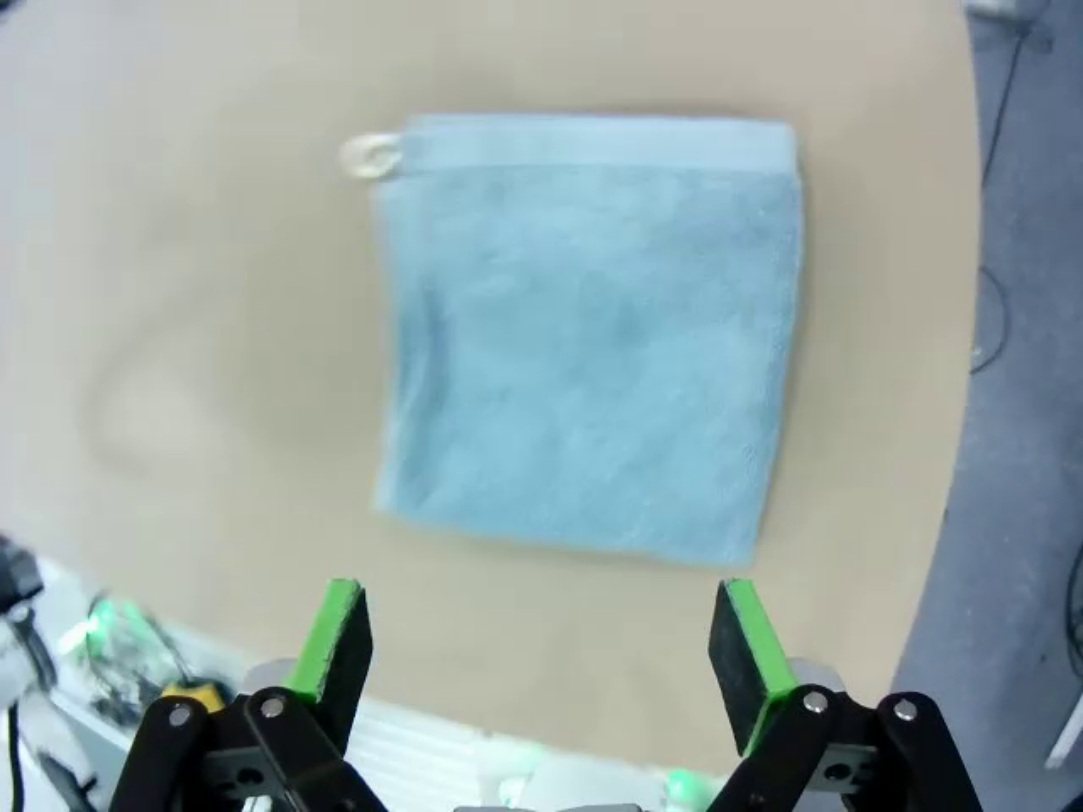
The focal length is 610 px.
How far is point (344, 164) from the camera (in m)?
0.278
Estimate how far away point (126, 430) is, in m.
0.386
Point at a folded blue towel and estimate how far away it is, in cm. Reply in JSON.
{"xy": [589, 332], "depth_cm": 24.5}
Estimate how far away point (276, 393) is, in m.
0.327
